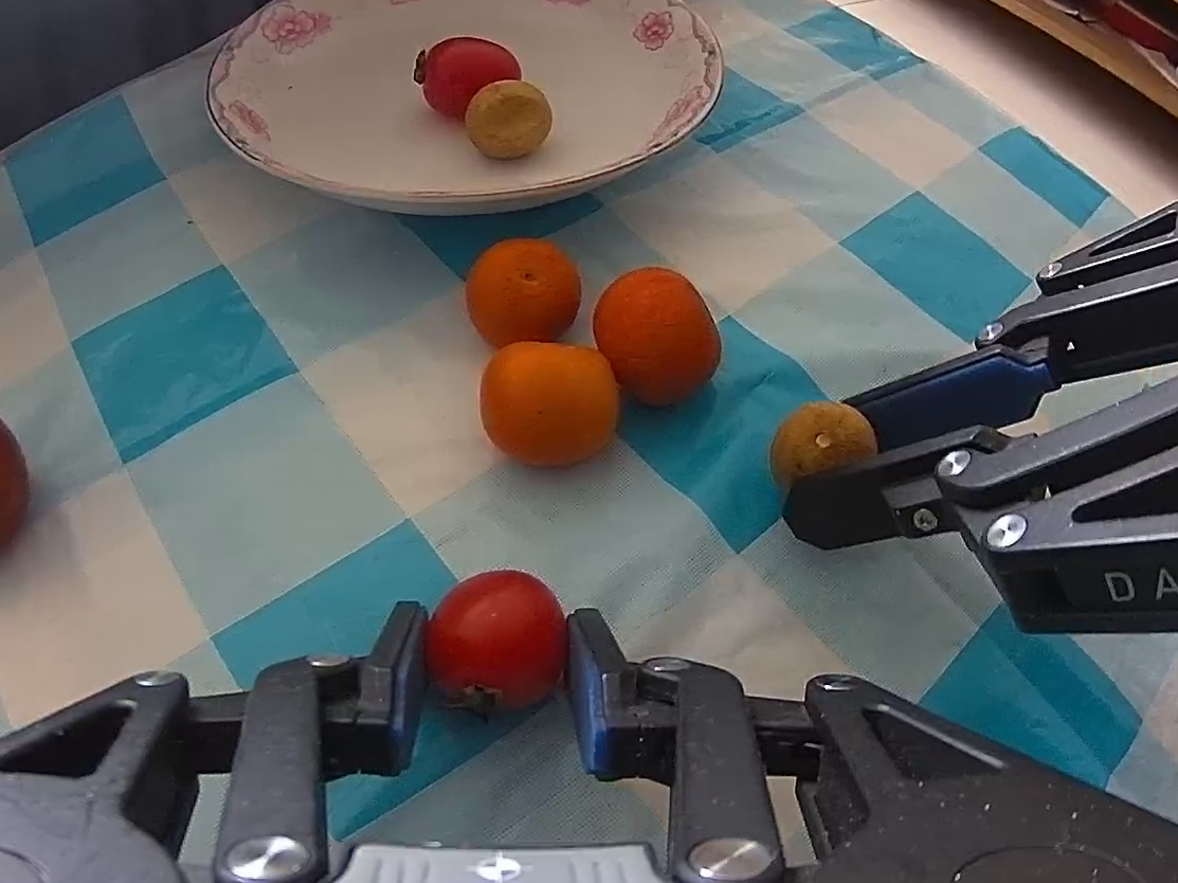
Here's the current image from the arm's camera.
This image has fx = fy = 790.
How much distance separates the camera from the plate at pixel (316, 100)?
(A) 17cm
(B) 65cm
(C) 41cm
(D) 26cm
D
I need to know which of the orange at pixel (545, 400) and the red tomato at pixel (499, 630) is farther from the camera.
(A) the orange
(B) the red tomato
A
What width must the gripper clear to close on the orange at pixel (545, 400)?
(A) 3cm
(B) 7cm
A
